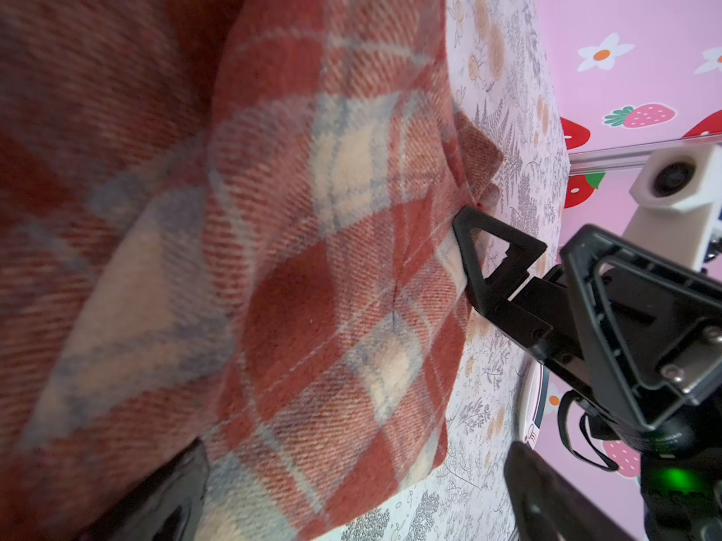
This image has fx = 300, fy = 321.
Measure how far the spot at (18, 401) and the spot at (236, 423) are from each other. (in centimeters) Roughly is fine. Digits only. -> 5
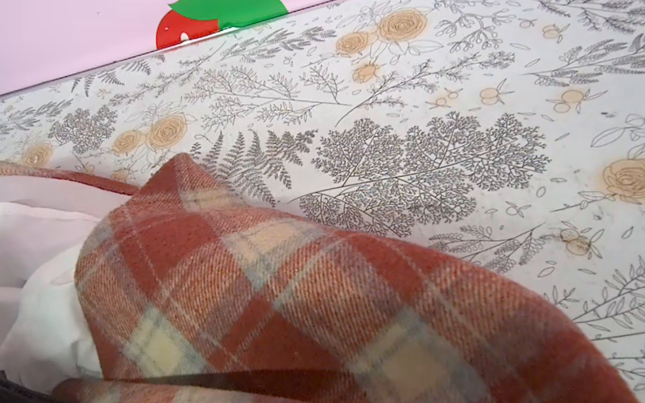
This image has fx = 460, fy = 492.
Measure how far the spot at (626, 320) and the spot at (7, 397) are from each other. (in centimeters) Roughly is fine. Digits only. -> 30
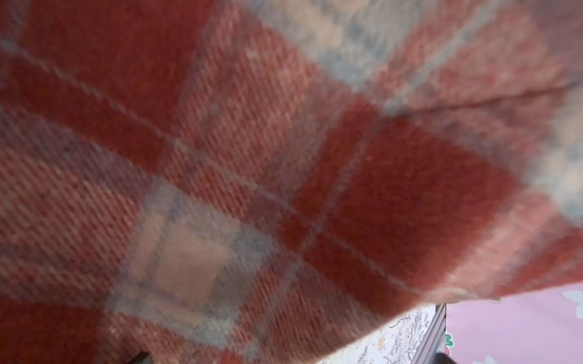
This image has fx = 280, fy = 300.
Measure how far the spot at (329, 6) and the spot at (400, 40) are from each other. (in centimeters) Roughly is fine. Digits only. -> 2
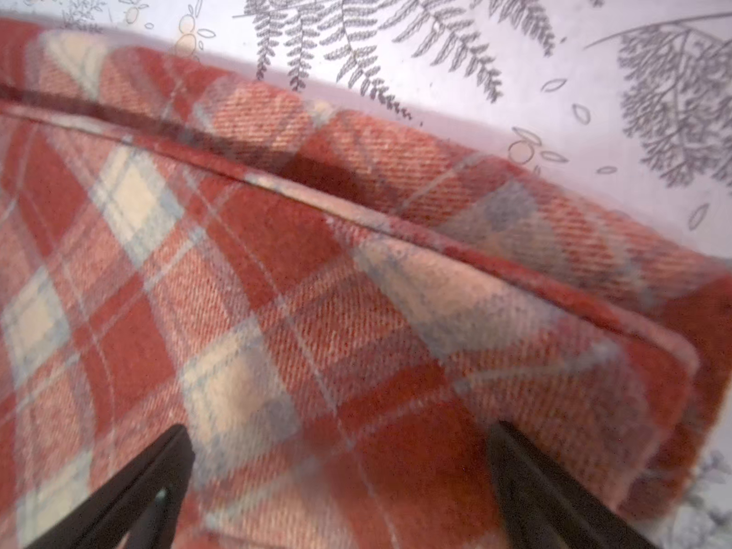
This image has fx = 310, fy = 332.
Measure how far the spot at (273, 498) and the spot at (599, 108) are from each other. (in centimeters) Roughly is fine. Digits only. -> 17
